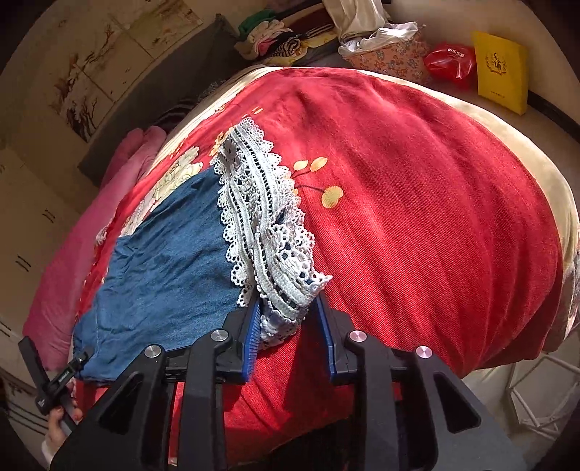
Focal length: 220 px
Q1. Which is more close to camera, the surface at <434, 178> or the surface at <219, 181>?
A1. The surface at <434, 178>

Q2. Which is more close to camera, the surface at <164, 192> or the surface at <133, 237>?
A2. The surface at <133, 237>

Q3. Which is more close to camera, the surface at <375, 188> or the surface at <234, 377>?
A3. The surface at <234, 377>

Q4. From the camera, how far is the surface at <307, 128> (centimetres)?
A4. 20.8cm

Q5. how far the surface at <375, 188> from the surface at <133, 237>
Measure in centimetres.
A5. 31.6cm

